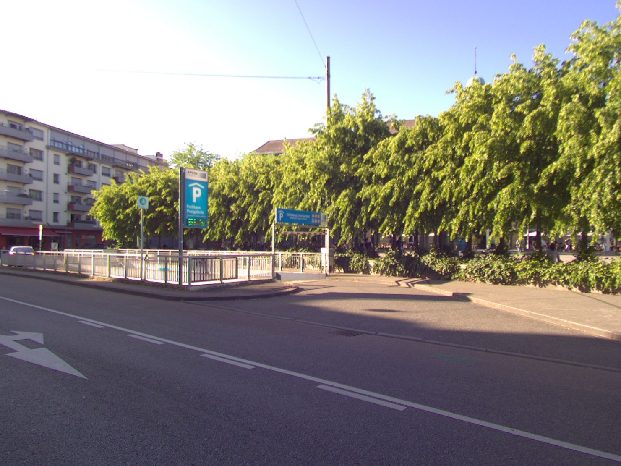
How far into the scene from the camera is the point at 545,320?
29.5ft

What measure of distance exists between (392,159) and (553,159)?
18.0 ft

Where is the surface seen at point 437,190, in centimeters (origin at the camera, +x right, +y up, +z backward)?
(484, 159, -1634)

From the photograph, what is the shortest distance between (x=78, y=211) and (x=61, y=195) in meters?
3.30

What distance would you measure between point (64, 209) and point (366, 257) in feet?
189

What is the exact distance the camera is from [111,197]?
33.9 m

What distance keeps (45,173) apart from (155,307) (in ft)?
196

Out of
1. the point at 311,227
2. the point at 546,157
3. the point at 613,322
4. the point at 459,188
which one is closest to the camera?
the point at 613,322

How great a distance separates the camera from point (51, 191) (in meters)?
59.6

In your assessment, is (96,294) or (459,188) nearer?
(96,294)

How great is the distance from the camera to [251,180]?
1082 inches

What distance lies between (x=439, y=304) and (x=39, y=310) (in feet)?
31.9

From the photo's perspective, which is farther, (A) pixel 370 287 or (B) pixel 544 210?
(A) pixel 370 287

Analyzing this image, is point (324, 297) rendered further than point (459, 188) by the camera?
No

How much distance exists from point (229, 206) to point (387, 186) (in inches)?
568

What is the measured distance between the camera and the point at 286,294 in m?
13.0

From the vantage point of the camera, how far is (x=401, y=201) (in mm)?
17020

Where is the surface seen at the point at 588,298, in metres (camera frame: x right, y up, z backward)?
(7.20, -1.66, -11.28)

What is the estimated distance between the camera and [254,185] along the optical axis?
27.1m

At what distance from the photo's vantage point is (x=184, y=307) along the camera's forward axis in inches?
421

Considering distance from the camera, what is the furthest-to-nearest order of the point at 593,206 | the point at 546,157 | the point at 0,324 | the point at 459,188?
the point at 459,188 → the point at 546,157 → the point at 593,206 → the point at 0,324

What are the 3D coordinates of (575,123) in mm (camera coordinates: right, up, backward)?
(7088, 2860, -11640)

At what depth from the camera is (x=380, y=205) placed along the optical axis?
1746 cm
